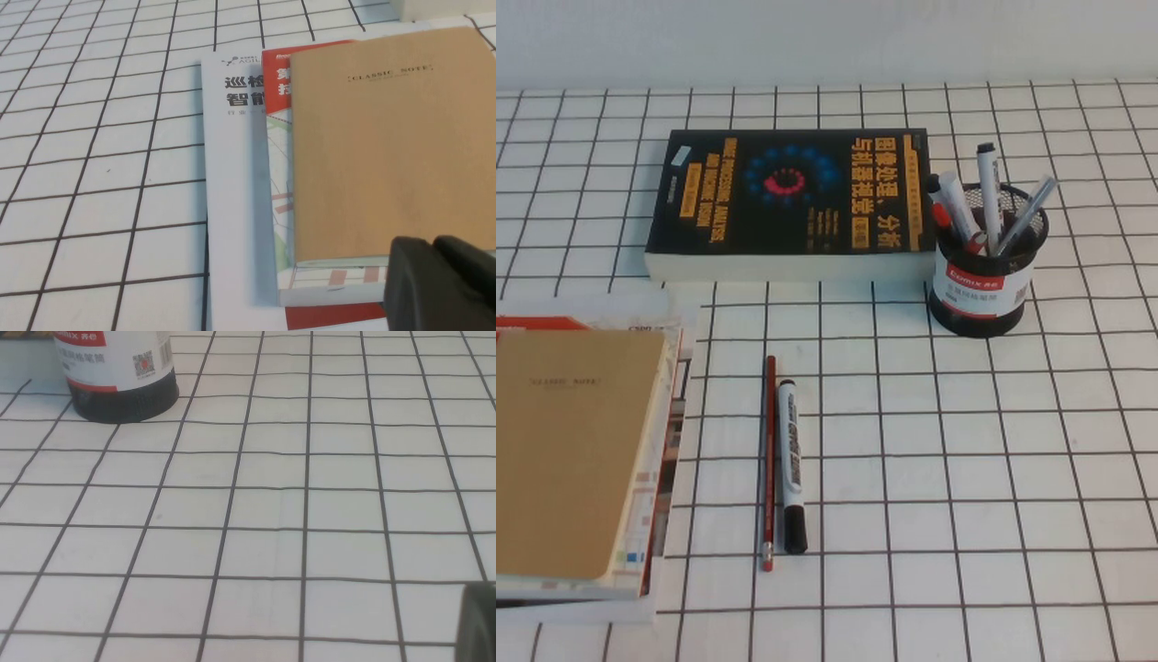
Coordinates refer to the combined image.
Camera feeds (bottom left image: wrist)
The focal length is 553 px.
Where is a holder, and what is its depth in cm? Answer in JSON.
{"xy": [115, 354], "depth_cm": 38.4}
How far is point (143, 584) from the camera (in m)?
0.30
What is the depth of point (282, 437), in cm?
40.0
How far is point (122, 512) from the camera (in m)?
0.34
